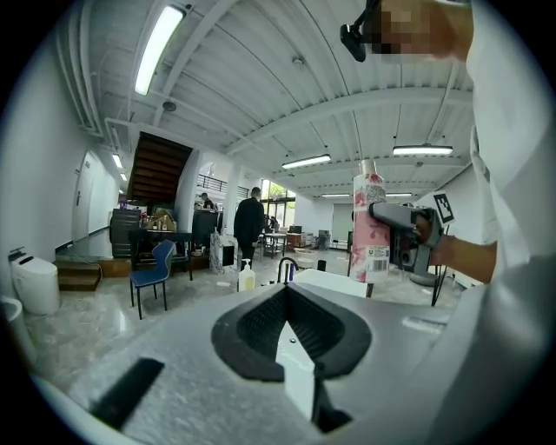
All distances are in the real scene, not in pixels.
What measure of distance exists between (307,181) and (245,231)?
11.982ft

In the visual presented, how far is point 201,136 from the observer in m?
2.278

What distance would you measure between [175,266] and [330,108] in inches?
147.05

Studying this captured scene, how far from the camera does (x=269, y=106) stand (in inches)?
64.68

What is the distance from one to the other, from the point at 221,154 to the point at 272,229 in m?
2.933

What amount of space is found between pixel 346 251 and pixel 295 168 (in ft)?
13.700

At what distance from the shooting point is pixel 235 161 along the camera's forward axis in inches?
122.69

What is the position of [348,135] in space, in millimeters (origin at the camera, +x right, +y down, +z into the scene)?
(1292, -1622, 2070)

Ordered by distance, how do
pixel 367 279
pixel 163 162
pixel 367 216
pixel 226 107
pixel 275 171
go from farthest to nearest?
pixel 275 171 → pixel 163 162 → pixel 226 107 → pixel 367 216 → pixel 367 279

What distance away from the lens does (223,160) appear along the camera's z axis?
3000 mm

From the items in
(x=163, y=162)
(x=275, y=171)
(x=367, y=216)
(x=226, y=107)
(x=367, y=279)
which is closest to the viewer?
(x=367, y=279)

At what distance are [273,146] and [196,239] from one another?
2746 mm

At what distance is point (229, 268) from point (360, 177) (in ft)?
9.661

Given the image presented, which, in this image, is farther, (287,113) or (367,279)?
(287,113)

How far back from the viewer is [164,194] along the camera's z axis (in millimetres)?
3098

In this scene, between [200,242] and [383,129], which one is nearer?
[383,129]

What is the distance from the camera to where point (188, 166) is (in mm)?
2982

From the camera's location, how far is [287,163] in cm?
299.2

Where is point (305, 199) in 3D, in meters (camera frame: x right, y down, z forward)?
(1.053, -0.897, 5.484)

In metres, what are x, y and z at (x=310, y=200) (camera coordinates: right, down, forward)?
(1.262, -0.851, 5.410)

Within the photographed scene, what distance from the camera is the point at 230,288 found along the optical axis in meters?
1.957

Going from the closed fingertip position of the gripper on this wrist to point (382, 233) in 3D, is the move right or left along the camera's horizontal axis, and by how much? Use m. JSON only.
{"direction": "right", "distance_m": 0.152}

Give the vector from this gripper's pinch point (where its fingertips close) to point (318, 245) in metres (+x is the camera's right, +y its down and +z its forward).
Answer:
(1.622, 1.028, 5.377)

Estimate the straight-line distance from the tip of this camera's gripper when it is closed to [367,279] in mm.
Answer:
137

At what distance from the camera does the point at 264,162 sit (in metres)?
3.626

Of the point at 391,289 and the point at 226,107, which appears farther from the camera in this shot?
the point at 391,289

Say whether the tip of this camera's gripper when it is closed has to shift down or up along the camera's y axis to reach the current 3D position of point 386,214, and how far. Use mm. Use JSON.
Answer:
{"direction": "up", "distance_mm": 63}
